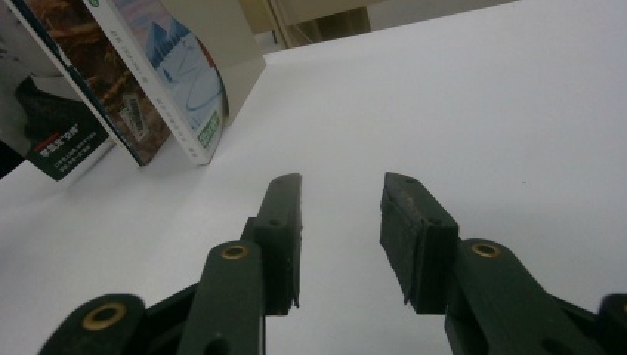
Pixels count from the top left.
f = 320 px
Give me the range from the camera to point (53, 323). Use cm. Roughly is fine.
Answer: 22 centimeters
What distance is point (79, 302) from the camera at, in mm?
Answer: 229 millimeters
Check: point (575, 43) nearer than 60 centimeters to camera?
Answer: yes
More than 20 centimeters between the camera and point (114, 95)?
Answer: yes
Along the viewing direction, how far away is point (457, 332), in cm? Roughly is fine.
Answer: 7 centimeters
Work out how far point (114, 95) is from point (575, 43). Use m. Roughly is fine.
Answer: 0.40 meters
